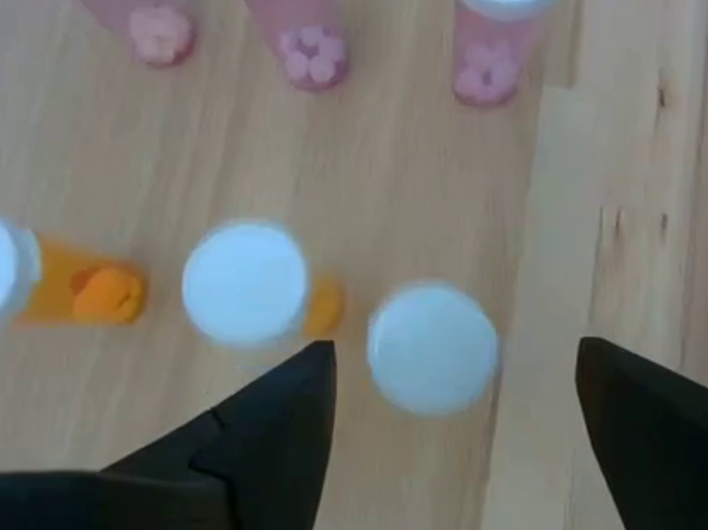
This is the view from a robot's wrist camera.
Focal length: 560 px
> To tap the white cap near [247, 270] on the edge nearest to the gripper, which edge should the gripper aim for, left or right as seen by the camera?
Right.
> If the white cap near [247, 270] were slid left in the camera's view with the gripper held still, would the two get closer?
No.
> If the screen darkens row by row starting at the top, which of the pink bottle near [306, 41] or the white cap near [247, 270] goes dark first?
The pink bottle.
